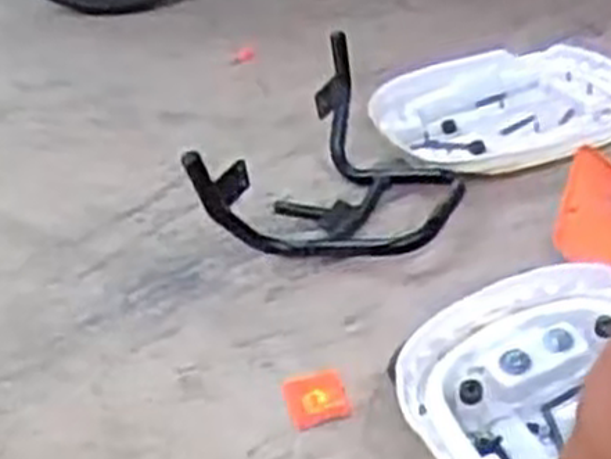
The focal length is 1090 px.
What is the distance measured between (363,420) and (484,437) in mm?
142

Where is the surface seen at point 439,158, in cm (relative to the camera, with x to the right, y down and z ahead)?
(16.2, -8.5, 131.0)

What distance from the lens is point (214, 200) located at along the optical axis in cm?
110.0

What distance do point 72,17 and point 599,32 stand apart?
0.841 meters

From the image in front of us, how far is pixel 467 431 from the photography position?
2.829 ft

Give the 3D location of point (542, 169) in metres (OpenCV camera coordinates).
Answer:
(0.279, -0.072, 1.269)

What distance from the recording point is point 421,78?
1445mm

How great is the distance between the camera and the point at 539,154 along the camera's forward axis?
128.6cm

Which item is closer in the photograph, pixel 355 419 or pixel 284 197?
pixel 355 419

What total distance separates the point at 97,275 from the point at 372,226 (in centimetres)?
29.5

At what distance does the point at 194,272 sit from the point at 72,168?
0.250 metres

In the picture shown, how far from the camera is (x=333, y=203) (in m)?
1.292

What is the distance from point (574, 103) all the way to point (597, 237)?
0.360 m

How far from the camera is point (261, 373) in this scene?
1.062 m

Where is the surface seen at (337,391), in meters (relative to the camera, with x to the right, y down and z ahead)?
(0.031, 0.148, 1.009)

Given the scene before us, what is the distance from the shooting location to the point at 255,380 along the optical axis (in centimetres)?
105.0

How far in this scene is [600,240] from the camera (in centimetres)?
109.1

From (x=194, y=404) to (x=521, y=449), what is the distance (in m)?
0.328

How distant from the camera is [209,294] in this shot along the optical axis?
46.41 inches
